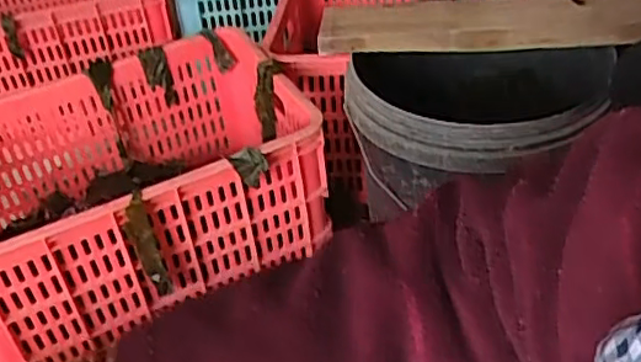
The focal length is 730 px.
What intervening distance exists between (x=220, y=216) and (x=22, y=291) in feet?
0.876

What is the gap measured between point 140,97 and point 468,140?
2.150 ft

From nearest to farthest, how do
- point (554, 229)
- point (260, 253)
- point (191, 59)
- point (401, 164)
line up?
point (554, 229), point (401, 164), point (260, 253), point (191, 59)

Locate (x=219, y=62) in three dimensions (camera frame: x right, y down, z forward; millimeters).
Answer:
(-178, -209, 1286)

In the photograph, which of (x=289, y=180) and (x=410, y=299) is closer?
(x=410, y=299)

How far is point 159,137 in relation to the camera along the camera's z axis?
132.0 cm

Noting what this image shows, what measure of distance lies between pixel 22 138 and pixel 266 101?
40.0 centimetres

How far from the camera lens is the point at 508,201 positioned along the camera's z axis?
0.322 metres

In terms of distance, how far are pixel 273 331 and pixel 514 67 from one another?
786mm

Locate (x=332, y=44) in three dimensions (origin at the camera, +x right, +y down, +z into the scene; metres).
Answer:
(0.016, -0.175, 0.939)

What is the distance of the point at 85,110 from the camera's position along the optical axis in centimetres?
120.7

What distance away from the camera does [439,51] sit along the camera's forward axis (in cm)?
93.8

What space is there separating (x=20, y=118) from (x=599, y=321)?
3.538 feet

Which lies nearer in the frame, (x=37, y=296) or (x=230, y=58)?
(x=37, y=296)

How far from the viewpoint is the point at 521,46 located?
0.929 meters

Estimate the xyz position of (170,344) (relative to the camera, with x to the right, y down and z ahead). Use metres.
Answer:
(-0.065, 0.071, 0.318)

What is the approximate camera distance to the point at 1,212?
1.239 metres

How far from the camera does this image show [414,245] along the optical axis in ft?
1.078

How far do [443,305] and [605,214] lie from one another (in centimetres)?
8.7

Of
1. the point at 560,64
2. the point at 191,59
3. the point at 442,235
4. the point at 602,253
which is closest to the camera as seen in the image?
the point at 602,253

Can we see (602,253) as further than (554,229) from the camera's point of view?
No

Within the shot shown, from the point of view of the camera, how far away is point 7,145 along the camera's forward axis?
1184mm

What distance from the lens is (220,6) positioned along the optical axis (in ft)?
5.293
